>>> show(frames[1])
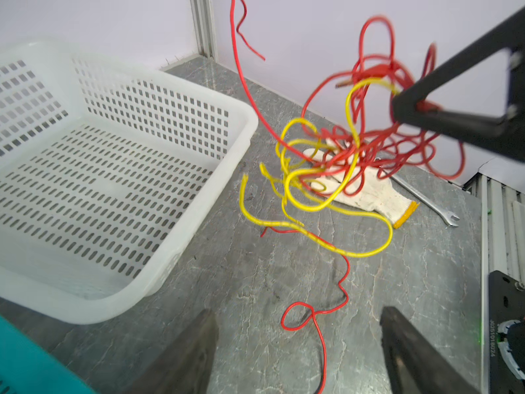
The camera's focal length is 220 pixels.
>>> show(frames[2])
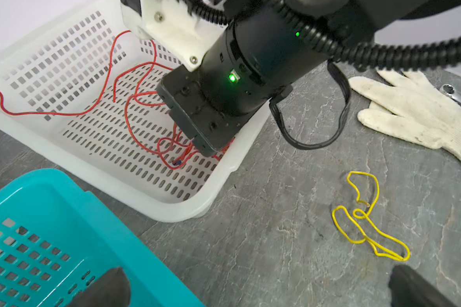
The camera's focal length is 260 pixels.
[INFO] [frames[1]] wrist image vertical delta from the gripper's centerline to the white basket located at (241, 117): up: 4 centimeters
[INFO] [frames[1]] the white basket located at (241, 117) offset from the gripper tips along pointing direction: 25 centimeters
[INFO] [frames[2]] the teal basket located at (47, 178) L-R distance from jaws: left: 17 centimeters
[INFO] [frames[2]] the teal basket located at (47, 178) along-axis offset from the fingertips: 13 centimeters
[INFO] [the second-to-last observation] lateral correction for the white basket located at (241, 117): left: 7 centimeters
